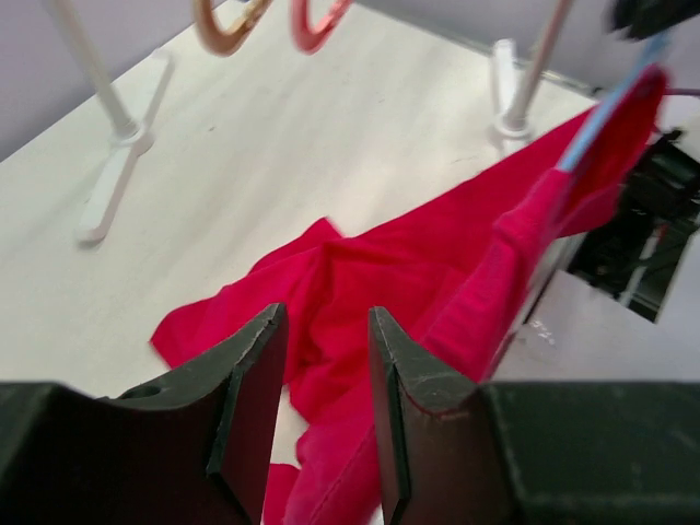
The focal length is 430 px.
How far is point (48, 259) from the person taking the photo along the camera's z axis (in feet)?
1.85

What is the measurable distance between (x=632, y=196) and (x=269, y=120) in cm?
50.0

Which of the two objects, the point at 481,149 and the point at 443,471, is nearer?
the point at 443,471

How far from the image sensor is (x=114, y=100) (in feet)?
1.90

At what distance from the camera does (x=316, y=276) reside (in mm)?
481

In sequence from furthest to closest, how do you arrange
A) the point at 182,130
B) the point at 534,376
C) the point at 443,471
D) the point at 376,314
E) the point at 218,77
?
the point at 218,77 > the point at 182,130 > the point at 534,376 > the point at 376,314 > the point at 443,471

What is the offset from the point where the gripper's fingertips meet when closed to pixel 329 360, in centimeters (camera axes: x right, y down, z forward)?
(-0.7, 8.0, 29.6)

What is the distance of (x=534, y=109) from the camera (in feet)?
2.17

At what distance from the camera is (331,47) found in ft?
2.44

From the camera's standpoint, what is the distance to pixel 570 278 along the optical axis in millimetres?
527

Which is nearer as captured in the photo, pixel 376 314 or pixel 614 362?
pixel 376 314

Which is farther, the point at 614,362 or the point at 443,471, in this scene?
the point at 614,362

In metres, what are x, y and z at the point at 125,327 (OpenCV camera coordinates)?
(-0.262, 0.074, 0.516)

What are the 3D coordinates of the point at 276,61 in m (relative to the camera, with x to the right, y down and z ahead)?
(-0.112, -0.350, 0.730)

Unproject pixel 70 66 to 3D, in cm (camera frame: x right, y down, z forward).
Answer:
(-42.7, -31.6, 66.8)

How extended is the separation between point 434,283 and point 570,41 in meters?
0.52

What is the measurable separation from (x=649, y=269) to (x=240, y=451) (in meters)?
0.60

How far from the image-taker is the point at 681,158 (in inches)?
16.72

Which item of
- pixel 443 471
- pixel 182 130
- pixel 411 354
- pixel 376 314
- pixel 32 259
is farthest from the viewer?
pixel 182 130

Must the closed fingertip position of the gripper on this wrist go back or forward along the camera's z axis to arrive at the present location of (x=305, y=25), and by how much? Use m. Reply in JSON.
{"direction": "forward", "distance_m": 0.135}

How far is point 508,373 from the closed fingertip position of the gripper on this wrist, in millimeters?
392

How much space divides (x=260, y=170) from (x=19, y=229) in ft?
1.12

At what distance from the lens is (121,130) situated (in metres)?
0.62

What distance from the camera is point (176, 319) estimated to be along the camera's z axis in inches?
20.00

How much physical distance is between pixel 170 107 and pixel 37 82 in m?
0.19

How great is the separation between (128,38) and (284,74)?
270 mm

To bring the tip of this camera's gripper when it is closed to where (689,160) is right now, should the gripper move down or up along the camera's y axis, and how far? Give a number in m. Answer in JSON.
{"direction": "up", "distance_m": 0.122}
